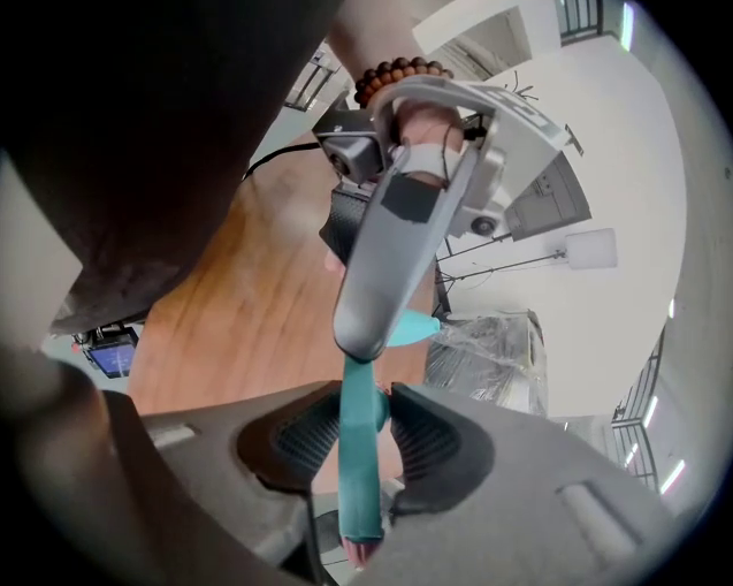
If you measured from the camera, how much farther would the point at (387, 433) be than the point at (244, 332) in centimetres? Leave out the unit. 11.9
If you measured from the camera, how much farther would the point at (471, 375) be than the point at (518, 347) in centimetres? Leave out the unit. 7.1
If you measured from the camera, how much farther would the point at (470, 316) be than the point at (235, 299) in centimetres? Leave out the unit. 129.3
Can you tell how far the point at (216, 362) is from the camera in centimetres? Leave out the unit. 18.9
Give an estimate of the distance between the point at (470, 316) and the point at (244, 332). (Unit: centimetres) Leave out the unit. 175.1
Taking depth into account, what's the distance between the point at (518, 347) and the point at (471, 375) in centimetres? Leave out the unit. 17.2
